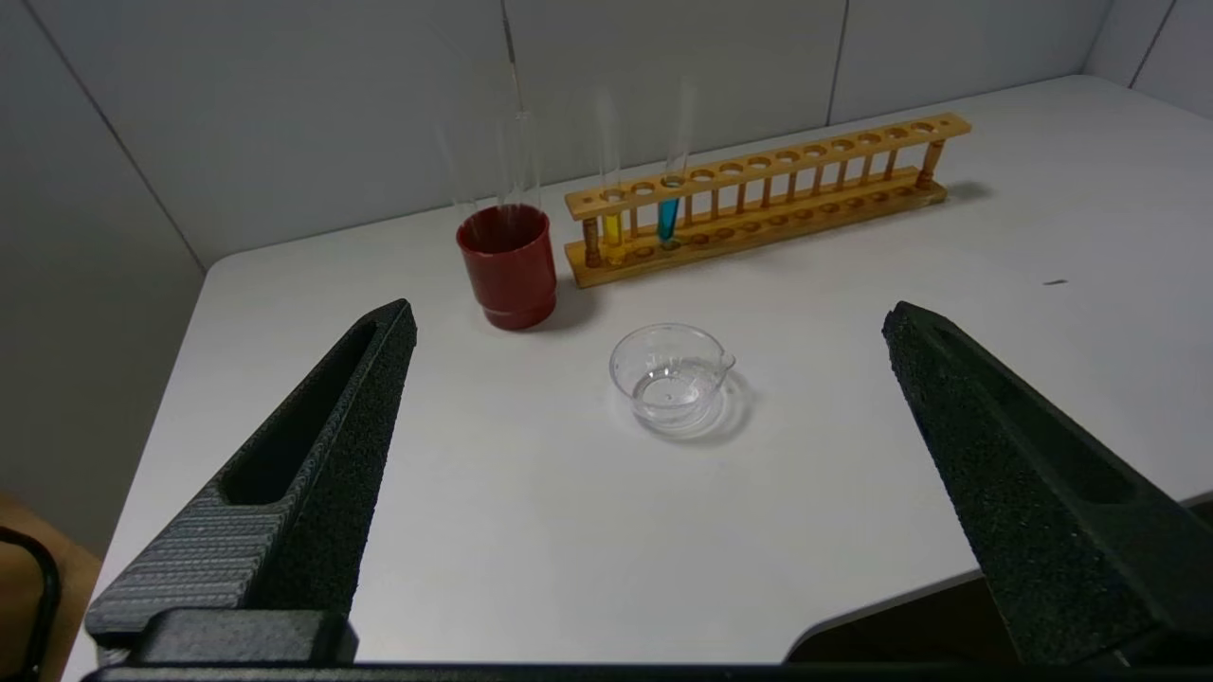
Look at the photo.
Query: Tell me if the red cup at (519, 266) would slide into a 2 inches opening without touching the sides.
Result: No.
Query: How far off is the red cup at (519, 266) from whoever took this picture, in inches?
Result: Somewhere near 19.9 inches.
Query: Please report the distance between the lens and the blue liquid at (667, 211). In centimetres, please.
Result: 57.5 centimetres, roughly.
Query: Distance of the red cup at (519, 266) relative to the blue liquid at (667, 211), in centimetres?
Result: I get 15.9 centimetres.
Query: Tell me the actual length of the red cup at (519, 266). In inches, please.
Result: Looks like 4.3 inches.
